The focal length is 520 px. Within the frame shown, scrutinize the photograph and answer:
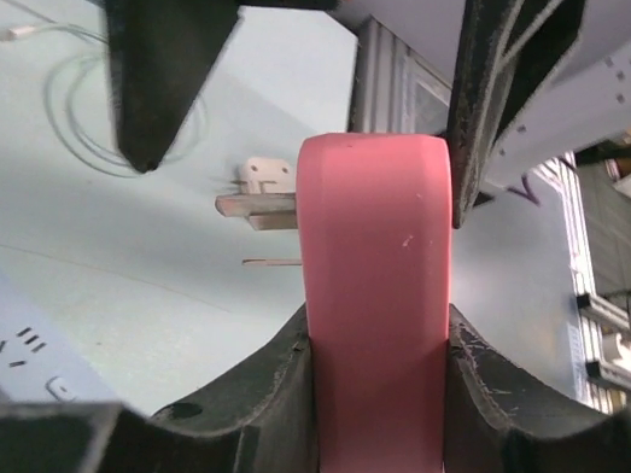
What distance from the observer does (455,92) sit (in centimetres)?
11.3

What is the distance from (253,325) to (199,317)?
0.165 feet

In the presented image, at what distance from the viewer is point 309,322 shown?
11.0cm

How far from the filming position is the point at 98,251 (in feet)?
1.367

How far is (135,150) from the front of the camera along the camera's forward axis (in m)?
0.154

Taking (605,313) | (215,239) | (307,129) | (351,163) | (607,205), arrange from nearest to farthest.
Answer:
(351,163)
(215,239)
(307,129)
(605,313)
(607,205)

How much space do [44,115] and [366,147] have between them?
0.397 metres

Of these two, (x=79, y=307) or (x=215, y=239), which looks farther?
(x=215, y=239)

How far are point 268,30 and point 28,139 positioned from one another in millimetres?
301

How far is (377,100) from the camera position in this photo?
68.8 cm

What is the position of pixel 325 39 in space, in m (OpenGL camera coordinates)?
(0.014, 0.251, -0.669)

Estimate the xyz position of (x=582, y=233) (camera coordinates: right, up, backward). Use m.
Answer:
(0.524, 0.006, -0.960)

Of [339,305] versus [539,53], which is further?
[539,53]

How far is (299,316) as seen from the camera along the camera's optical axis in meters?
0.128

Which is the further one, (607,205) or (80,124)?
(607,205)

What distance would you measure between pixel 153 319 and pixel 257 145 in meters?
0.210

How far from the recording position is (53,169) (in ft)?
1.375

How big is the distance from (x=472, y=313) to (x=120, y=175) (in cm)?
45.3

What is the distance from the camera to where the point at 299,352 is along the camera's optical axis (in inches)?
4.11

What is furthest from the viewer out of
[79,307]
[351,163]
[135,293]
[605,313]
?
[605,313]

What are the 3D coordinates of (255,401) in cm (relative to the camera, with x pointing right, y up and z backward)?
(-0.9, -2.5, -8.0)

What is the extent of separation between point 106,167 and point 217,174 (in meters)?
0.097

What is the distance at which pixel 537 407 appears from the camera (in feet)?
0.229
